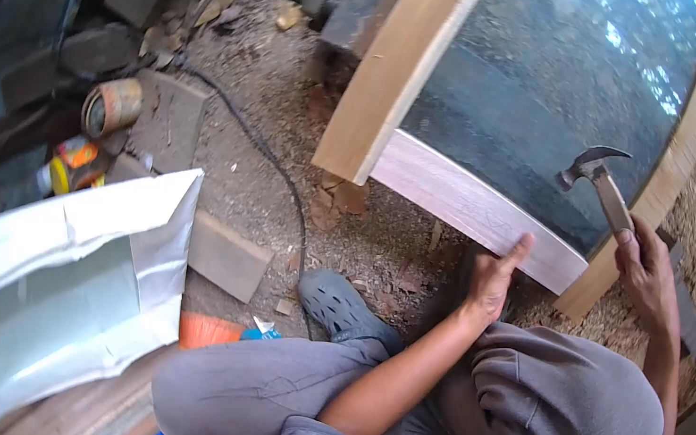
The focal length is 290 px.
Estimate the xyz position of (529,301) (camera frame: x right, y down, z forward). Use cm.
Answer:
(34.6, 16.3, 46.2)

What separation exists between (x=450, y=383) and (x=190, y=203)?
521mm

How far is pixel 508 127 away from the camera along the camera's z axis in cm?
30.5

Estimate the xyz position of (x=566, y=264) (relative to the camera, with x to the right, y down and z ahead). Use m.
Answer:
(0.313, 0.069, 0.329)

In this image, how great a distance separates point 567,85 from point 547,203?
20.0cm

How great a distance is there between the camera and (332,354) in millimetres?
456

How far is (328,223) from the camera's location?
21.47 inches

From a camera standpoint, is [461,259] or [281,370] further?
[461,259]

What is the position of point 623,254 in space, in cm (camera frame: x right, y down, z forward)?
(30.9, 4.1, 21.4)

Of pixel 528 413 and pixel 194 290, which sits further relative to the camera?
pixel 194 290

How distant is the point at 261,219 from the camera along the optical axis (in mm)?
557

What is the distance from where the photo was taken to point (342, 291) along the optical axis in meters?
0.551

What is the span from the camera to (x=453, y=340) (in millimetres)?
324

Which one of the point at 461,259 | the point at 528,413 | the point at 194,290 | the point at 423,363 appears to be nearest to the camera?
the point at 528,413

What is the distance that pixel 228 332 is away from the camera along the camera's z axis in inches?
27.45

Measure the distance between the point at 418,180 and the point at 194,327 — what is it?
746mm

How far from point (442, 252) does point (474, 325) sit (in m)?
0.172

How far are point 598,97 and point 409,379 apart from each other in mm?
505

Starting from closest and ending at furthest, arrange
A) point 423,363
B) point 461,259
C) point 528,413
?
point 528,413 < point 423,363 < point 461,259

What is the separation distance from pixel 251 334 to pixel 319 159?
0.524 m

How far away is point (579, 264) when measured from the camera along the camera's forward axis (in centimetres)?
32.0

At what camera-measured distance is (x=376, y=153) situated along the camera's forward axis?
1.166 feet
